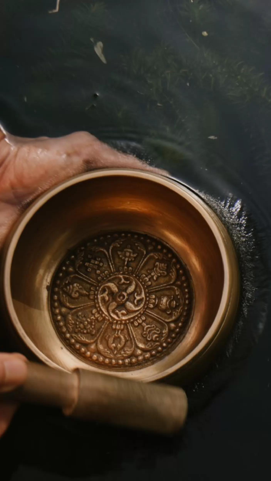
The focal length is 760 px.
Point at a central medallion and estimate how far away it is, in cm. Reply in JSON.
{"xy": [122, 300], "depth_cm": 39.7}
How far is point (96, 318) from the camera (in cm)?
39.5
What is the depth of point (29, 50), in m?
0.435
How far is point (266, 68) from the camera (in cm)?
42.3
